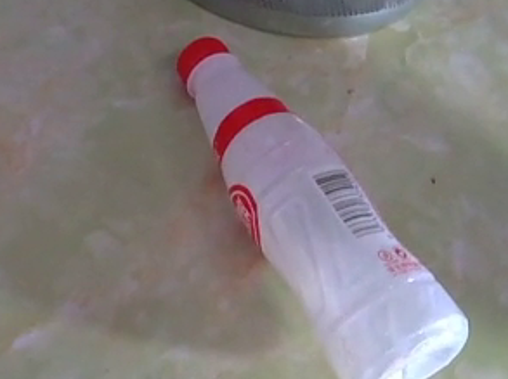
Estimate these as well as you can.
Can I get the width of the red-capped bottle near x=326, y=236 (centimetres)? 5.0cm.
